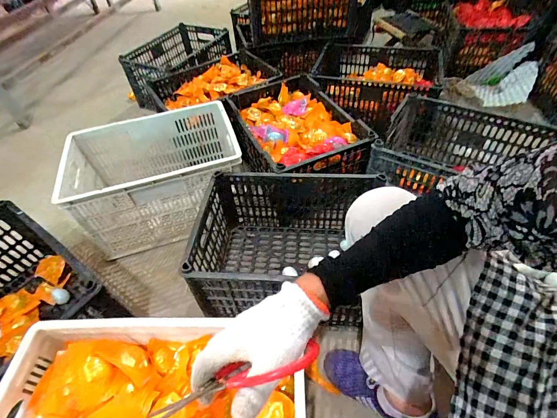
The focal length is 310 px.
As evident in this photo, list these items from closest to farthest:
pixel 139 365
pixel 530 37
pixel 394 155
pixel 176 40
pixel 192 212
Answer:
1. pixel 139 365
2. pixel 394 155
3. pixel 192 212
4. pixel 530 37
5. pixel 176 40

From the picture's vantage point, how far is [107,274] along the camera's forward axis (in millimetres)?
892

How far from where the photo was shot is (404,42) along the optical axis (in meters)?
1.40

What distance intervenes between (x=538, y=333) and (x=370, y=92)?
0.90m

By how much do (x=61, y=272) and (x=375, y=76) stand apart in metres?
1.22

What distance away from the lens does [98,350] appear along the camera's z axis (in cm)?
52.1

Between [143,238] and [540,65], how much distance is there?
1.58 metres

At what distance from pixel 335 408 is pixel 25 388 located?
562 mm

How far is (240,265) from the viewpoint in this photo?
0.86 metres

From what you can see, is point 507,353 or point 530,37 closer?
point 507,353

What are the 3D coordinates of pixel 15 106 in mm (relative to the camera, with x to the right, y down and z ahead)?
(-1209, -473, 1415)

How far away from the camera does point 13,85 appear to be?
5.997ft

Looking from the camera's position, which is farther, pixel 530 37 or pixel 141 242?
pixel 530 37

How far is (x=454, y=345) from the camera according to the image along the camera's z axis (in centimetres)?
38.1

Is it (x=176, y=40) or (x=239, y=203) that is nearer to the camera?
(x=239, y=203)

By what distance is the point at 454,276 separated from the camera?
15.14 inches

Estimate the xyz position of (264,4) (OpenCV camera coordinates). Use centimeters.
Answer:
(-5.9, -83.6, 125.7)

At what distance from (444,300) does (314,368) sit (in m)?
0.40

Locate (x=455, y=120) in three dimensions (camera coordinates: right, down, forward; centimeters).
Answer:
(54.1, -27.0, 93.8)

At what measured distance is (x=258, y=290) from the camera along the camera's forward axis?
2.139 feet

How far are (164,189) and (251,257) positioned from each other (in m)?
0.30

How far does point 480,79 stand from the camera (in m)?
1.35

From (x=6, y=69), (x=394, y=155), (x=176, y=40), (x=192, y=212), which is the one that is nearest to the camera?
(x=394, y=155)
